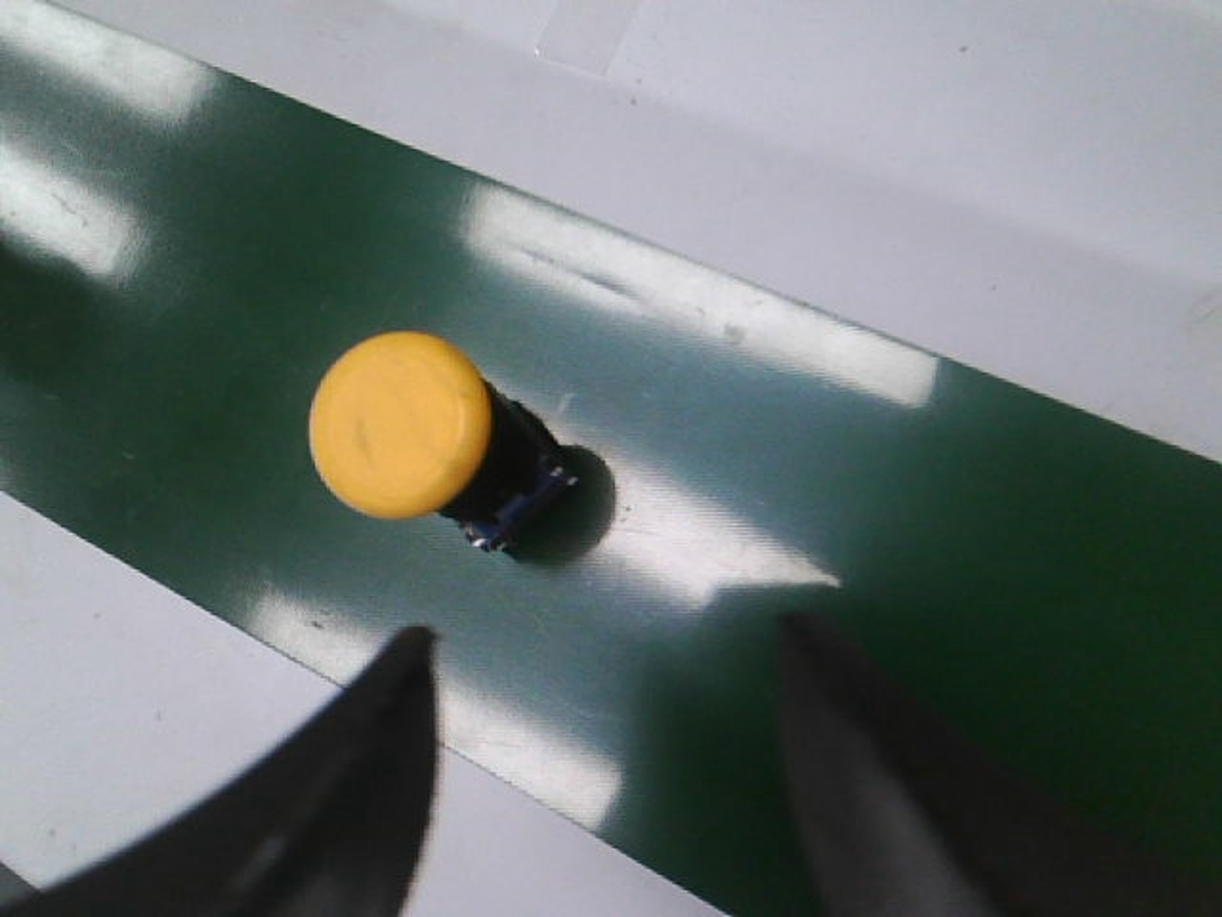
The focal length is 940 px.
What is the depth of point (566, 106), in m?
0.354
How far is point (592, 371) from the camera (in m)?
0.259
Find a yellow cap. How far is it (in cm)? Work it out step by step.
Pixel: (401, 415)
Edges: (400, 333), (400, 516)
Size in pixels = 516 - 333 = 183 px
True size ≈ 3.3 cm
Distance from the camera = focal length · true size / size in pixels = 940 · 3.3 / 183 = 17.0 cm
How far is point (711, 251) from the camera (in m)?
0.331
